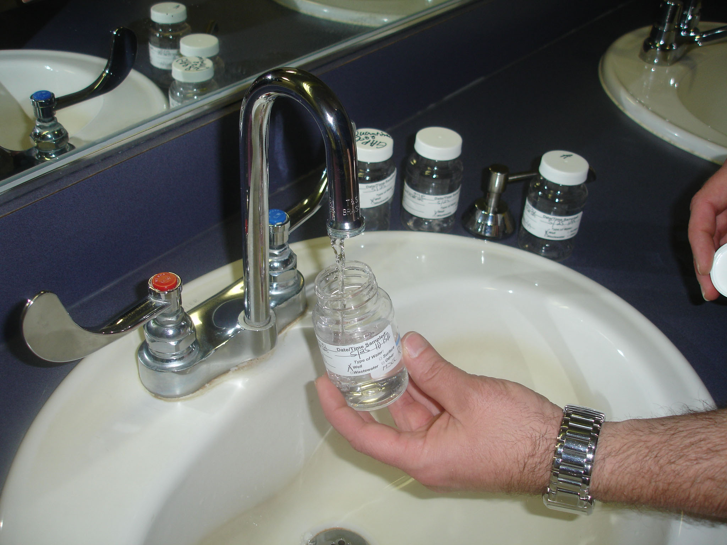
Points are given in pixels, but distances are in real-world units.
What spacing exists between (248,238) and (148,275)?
0.23 meters

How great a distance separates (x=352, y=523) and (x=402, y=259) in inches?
11.1

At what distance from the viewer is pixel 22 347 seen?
53cm

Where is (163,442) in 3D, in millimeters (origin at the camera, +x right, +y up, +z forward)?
(-158, -134, 470)

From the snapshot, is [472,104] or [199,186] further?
[472,104]

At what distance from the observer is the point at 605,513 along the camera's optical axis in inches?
21.5

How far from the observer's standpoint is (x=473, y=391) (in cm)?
50

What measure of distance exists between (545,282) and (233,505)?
0.39 m

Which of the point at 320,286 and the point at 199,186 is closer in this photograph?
the point at 320,286

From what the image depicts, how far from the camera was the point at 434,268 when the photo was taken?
65 centimetres

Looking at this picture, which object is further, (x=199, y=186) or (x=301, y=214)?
(x=199, y=186)

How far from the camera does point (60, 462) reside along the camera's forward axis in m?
0.44

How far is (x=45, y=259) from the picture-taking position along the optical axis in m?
0.52

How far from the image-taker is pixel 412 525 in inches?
24.0

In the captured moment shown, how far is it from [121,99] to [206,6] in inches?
6.7

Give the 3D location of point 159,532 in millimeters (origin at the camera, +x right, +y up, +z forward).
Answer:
(-152, -193, 443)

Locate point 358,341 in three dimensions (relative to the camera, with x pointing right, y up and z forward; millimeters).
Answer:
(-4, -52, 455)

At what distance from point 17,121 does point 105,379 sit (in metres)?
0.23

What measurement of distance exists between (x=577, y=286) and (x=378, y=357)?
11.4 inches

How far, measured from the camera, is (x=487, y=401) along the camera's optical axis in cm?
50

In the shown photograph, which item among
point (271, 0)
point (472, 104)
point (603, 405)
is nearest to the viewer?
point (603, 405)

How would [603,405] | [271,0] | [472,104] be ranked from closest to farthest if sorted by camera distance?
1. [603,405]
2. [271,0]
3. [472,104]

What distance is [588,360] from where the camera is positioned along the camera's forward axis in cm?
61
